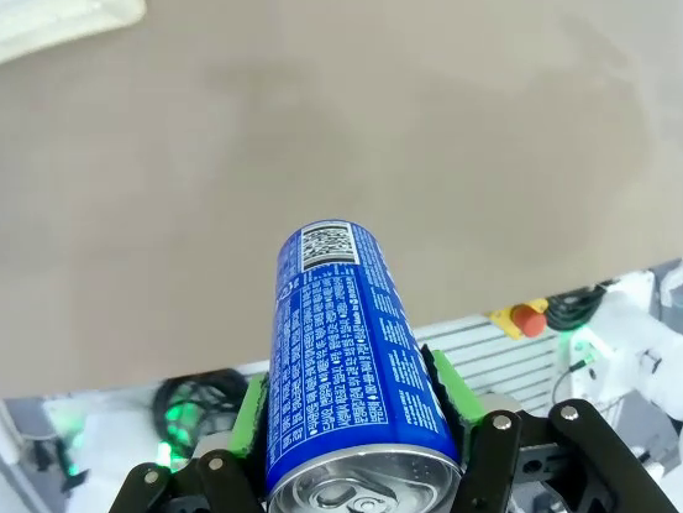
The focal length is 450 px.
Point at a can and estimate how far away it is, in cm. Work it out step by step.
Location: (347, 350)
Edge pixels: (268, 381), (431, 381)
Apparent span = 431 − 268 = 163 px
Actual span ≈ 5.1 cm
Distance from the camera = focal length × actual span ÷ apparent span = 450 × 5.1 ÷ 163 = 14.1 cm
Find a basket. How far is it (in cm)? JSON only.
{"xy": [36, 1], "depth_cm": 29.1}
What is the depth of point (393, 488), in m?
0.10
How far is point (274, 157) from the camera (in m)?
0.39
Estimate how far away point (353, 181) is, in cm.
40.8
